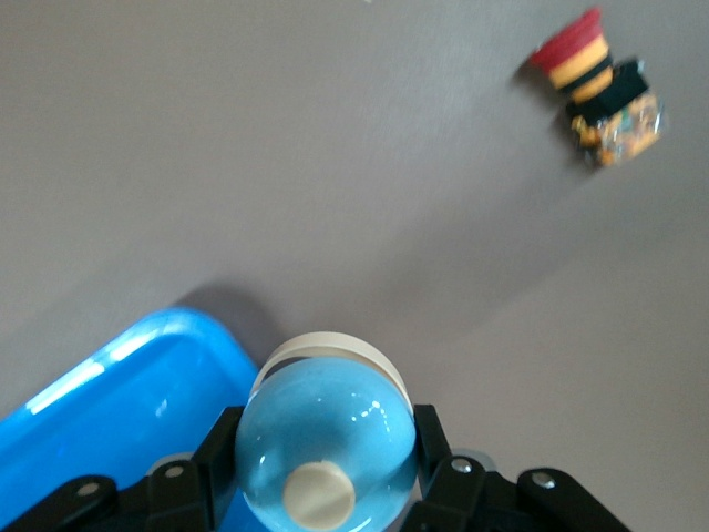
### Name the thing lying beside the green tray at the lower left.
The tray is blue; a light blue rounded object is beside it.

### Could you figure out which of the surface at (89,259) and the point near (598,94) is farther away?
surface at (89,259)

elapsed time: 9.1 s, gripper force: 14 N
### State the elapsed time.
9.1 s

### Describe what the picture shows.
A black gripper is around a shiny light blue rounded object with a cream-coloured knob and rim, next to a blue plastic tray, while a small striped object with a red end and a clear end lies on a grey surface.

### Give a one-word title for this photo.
Gripper

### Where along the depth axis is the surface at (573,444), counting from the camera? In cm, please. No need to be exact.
28

